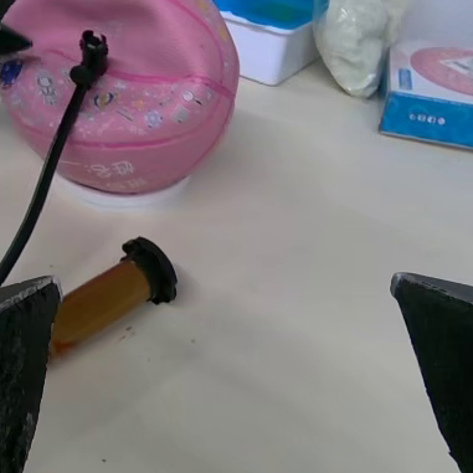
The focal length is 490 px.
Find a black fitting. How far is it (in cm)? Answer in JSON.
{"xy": [143, 251], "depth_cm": 29.7}
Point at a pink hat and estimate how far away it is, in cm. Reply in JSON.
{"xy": [157, 113], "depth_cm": 30.1}
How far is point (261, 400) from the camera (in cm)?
26.5
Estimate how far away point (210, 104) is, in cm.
30.8
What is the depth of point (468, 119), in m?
0.46
